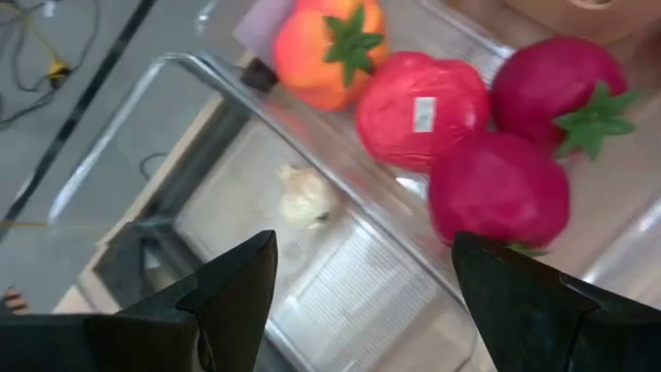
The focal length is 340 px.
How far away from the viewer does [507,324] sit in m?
0.078

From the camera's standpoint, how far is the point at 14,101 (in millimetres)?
1656

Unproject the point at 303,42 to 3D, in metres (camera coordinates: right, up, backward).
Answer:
(-0.019, 0.091, -0.206)

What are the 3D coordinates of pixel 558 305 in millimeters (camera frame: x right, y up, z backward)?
(42, -22, -62)

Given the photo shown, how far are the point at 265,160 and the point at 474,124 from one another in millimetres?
170

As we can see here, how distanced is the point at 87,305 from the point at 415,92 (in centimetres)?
35.9

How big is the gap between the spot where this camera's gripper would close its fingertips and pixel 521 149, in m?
0.097

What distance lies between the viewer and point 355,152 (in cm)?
26.5

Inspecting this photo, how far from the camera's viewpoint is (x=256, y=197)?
11.35 inches

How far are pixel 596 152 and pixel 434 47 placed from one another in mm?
133

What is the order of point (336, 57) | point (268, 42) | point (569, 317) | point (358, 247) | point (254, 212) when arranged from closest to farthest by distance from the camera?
point (569, 317) < point (336, 57) < point (268, 42) < point (358, 247) < point (254, 212)

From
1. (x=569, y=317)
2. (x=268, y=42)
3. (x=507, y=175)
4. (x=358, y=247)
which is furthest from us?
(x=358, y=247)

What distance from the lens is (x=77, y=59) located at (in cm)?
154.6

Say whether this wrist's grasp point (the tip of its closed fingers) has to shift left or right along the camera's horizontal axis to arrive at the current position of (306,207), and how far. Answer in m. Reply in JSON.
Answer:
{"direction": "left", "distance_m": 0.029}

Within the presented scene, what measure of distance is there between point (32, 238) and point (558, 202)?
2.092 metres

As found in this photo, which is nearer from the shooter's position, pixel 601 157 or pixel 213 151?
pixel 601 157

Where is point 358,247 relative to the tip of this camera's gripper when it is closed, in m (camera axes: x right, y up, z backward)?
(0.009, -0.026, -0.151)

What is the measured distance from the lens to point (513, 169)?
0.150m

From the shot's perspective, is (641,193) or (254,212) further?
(254,212)

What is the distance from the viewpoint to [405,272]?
0.250 m

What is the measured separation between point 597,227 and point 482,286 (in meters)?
0.186

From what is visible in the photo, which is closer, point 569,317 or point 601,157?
point 569,317

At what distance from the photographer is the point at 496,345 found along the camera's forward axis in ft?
0.272

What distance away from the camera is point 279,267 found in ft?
0.914

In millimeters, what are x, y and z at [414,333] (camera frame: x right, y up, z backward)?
(60, -106, -245)

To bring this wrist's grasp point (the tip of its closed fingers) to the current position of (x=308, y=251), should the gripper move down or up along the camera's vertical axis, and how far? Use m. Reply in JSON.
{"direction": "down", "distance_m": 0.031}

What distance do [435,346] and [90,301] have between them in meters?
0.319
